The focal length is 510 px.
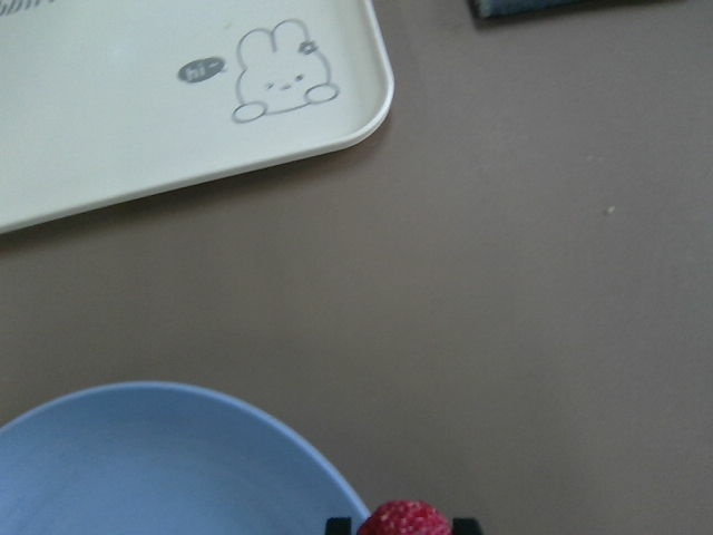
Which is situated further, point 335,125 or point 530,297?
point 335,125

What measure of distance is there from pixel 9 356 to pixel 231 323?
0.117 meters

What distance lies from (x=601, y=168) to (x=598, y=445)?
128 millimetres

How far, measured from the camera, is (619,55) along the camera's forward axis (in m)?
0.268

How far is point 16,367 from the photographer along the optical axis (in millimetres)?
258

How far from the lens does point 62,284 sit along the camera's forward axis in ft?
0.885

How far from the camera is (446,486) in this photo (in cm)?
21.3

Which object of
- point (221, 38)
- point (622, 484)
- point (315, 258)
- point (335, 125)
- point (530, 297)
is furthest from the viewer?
point (221, 38)

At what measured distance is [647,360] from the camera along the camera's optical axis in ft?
0.717

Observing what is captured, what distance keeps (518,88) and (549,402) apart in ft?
0.523

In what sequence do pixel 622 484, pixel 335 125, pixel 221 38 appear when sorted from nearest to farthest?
pixel 622 484, pixel 335 125, pixel 221 38

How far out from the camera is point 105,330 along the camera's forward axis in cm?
25.8

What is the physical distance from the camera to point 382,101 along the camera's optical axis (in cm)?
26.9

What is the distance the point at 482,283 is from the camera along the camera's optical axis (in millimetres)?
239

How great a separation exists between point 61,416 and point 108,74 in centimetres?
20.4

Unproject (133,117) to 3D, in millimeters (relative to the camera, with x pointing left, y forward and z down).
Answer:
(129, 296, -85)

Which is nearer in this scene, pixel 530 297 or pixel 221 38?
pixel 530 297

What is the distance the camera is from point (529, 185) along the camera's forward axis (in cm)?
25.1

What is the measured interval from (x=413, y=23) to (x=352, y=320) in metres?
0.174

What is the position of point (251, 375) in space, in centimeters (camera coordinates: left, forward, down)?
(5.0, 24.0, 5.1)

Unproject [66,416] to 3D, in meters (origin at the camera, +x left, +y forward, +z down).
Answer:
(0.122, 0.215, 0.063)

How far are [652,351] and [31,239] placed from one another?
315 mm

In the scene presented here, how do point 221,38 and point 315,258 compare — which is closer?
point 315,258
